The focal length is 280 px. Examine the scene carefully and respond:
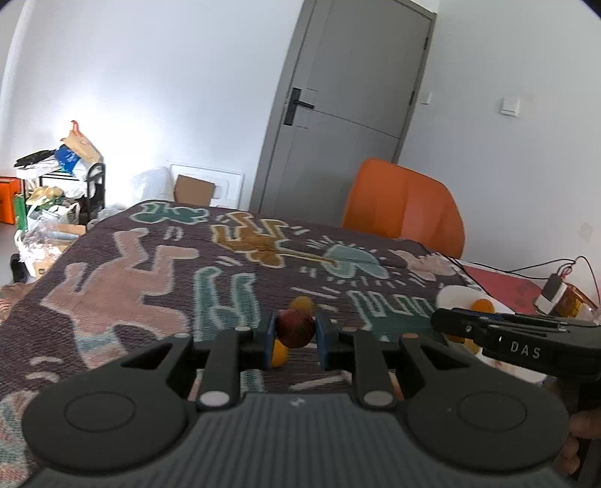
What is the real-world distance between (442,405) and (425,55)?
2.093 metres

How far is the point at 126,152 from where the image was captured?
1433mm

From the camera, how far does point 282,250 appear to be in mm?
419

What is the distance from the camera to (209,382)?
65 millimetres

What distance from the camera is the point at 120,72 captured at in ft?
3.891

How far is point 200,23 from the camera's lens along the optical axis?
1.152 meters

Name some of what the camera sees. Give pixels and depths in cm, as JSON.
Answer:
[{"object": "dark red fruit", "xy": [295, 329], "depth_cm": 12.9}, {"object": "patterned tablecloth", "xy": [150, 270], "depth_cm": 29.1}]

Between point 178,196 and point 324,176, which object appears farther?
point 324,176

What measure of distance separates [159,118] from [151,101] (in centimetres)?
12.4

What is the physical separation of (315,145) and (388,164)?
0.896m

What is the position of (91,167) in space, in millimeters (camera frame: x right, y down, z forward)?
(-1204, -491, 1256)

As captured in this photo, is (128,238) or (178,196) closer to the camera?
(128,238)

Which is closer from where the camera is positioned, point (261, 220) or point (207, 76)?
point (261, 220)

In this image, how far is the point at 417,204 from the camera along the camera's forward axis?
0.870 m

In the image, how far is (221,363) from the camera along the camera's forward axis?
75 millimetres

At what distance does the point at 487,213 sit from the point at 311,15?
1460mm

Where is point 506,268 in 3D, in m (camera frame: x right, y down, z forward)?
(0.826, 0.070, 0.878)

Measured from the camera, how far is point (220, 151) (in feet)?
5.113
